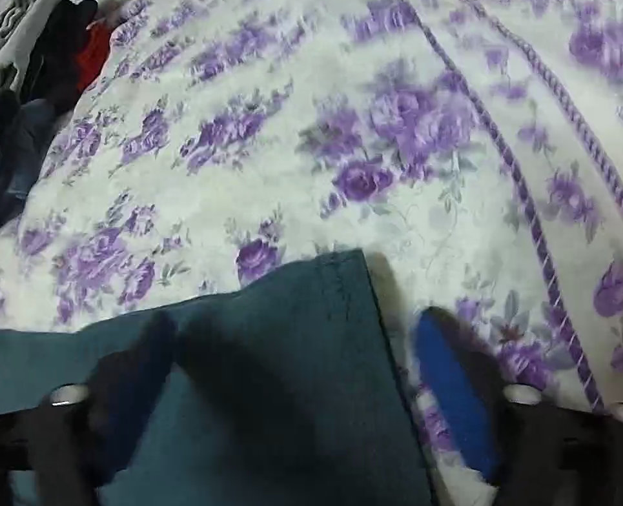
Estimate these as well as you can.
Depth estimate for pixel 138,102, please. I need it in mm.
259 millimetres
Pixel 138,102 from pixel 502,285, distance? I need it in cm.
26.8 centimetres
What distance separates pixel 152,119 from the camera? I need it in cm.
23.8 centimetres
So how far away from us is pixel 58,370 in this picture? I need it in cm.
15.7 centimetres
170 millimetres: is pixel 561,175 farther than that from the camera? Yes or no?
No
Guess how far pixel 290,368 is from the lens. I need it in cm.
11.2 centimetres
